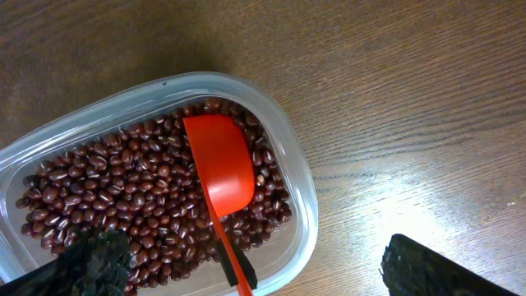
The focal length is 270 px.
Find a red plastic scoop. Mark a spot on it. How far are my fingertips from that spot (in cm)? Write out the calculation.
Where the fingertips would meet: at (260, 245), depth ≈ 9.5 cm
Red plastic scoop: at (218, 145), depth ≈ 14.0 cm
Ahead = object depth - fingertip depth = 14.0 - 9.5 = 4.5 cm
Right of the fingertips ≈ -2.2 cm
Down from the fingertips ≈ -3.6 cm
Total distance = √(ahead² + right² + down²) = √(4.5² + (-2.2)² + (-3.6)²) = 6.2 cm
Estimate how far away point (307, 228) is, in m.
0.131
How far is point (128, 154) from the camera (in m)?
0.148
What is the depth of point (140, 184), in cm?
15.4
